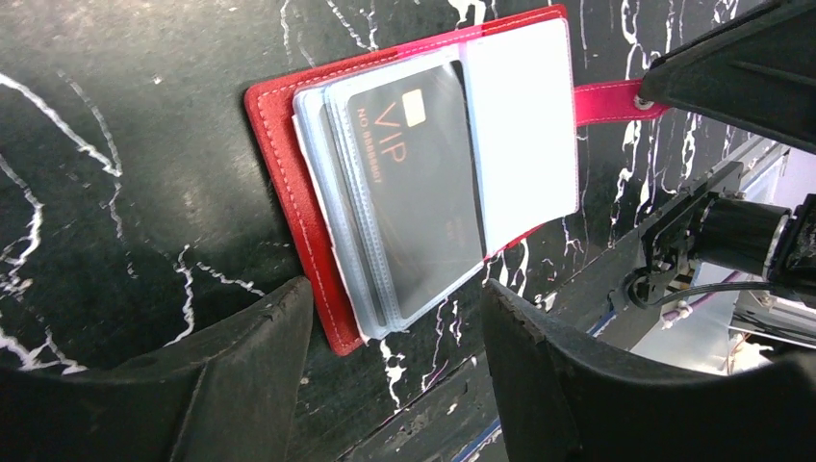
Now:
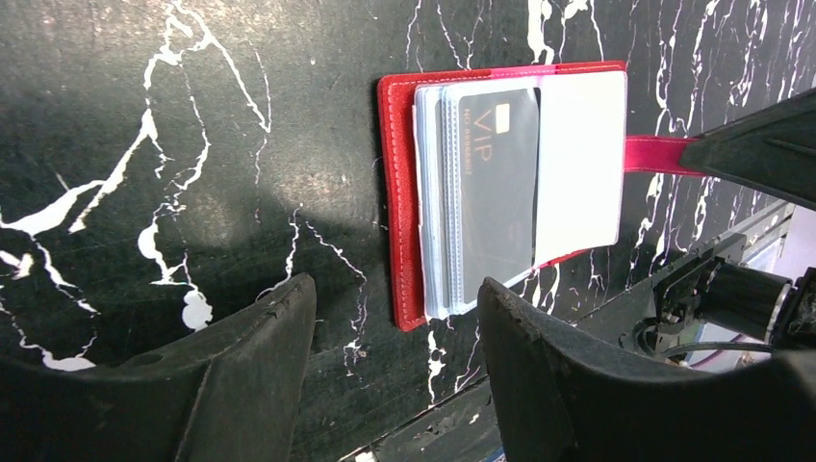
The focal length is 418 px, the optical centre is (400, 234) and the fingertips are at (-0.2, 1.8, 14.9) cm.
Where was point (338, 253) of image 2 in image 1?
[247, 287]
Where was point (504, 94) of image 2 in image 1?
[411, 79]
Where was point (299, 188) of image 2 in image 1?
[179, 229]
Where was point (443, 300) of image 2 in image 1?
[377, 320]
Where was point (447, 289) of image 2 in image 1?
[380, 308]
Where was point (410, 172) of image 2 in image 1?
[308, 191]
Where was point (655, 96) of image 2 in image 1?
[622, 32]
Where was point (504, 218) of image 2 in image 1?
[437, 218]
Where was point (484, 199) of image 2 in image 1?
[406, 204]
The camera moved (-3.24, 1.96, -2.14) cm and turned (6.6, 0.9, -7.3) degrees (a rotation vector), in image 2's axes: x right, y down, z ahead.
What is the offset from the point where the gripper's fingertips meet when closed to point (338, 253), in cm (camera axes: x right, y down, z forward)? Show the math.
Same point in image 1: (247, 287)
Lens distortion: small
Corrected for the turn = (247, 287) rotated by (-6.6, -0.9, 7.3) degrees = (228, 316)
Parallax in x = 228 - 338 = -110 px
Pixels from centre = 228 - 400 = -172 px
Depth = (focal length * move right - pixels from centre * move ahead) / parallax = (418 * (-3.24) - (-172) * (-2.14)) / (-110) = (-1354.32 - 368.08) / (-110) = -1722.4 / (-110) = 15.7 cm
Right of the camera = (x - centre x) * depth / focal length = (338 - 400) * 15.7 / 418 = -2.3 cm
Down from the camera = (y - centre y) * depth / focal length = (253 - 234) * 15.7 / 418 = 0.7 cm
Offset = (right, down, depth) - fingertips = (-2.3, 0.7, 15.7) - (-0.2, 1.8, 14.9) = (-2.1, -1.1, 0.8) cm
Would closing now pinch that exact spot? maybe
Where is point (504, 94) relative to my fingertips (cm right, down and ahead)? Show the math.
Same point in image 1: (411, 79)
Lens distortion: small
Corrected for the turn = (411, 79) rotated by (-6.6, -0.9, 7.3) degrees = (420, 134)
Parallax in x = 420 - 504 = -84 px
Pixels from centre = 420 - 400 = 20 px
Depth = (focal length * move right - pixels from centre * move ahead) / parallax = (418 * (-3.24) - 20 * (-2.14)) / (-84) = (-1354.32 - (-42.8)) / (-84) = -1311.52 / (-84) = 15.6 cm
Right of the camera = (x - centre x) * depth / focal length = (504 - 400) * 15.6 / 418 = 3.9 cm
Down from the camera = (y - centre y) * depth / focal length = (94 - 234) * 15.6 / 418 = -5.2 cm
Offset = (right, down, depth) - fingertips = (3.9, -5.2, 15.6) - (-0.2, 1.8, 14.9) = (4.1, -7.0, 0.7) cm
Would closing now pinch that exact spot? no
